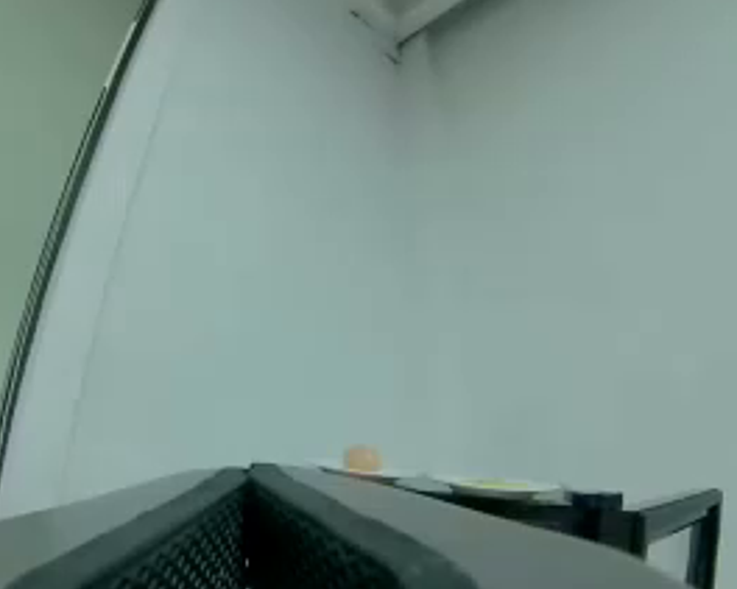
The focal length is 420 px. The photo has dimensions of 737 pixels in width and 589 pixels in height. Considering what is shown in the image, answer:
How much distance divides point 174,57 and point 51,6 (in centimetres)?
51.1

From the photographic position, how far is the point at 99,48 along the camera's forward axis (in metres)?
0.995

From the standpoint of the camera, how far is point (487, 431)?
4.030 feet

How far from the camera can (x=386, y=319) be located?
53.26 inches

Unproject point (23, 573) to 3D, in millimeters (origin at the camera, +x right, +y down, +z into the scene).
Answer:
(-51, 47, 46)

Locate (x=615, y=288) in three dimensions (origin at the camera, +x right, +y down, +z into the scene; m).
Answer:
(0.655, -0.007, 1.097)

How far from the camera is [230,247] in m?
0.974

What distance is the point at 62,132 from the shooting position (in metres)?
0.898

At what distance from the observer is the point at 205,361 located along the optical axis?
87.5 centimetres

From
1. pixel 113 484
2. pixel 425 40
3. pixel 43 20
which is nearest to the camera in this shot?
pixel 113 484

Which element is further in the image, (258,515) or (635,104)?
(635,104)

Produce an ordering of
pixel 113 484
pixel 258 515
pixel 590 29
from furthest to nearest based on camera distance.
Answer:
pixel 590 29 > pixel 113 484 > pixel 258 515

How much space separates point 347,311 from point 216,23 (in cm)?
96.5

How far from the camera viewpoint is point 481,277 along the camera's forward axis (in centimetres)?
137.1

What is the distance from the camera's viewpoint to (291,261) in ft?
3.643

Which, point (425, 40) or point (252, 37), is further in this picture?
point (425, 40)

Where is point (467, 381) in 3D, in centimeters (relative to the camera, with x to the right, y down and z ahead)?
(30.5, 26.3, 131.3)

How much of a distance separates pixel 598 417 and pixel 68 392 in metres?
1.208

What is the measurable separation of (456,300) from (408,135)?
2.320ft

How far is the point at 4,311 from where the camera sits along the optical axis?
2.466ft

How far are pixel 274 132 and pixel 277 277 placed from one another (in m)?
0.444

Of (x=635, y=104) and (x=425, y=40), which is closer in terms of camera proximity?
(x=635, y=104)

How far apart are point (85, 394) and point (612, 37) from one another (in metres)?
1.763
